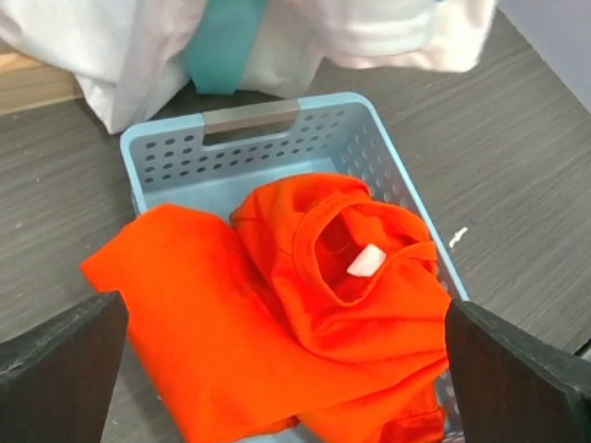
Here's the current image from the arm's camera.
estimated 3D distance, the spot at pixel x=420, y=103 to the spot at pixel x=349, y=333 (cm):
33.0
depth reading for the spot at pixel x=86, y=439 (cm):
12.0
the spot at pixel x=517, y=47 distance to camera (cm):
70.6
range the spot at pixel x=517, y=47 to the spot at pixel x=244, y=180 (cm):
41.7
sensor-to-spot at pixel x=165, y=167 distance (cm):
45.2
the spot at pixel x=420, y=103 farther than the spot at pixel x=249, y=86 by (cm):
12.7
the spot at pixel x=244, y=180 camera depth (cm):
50.5
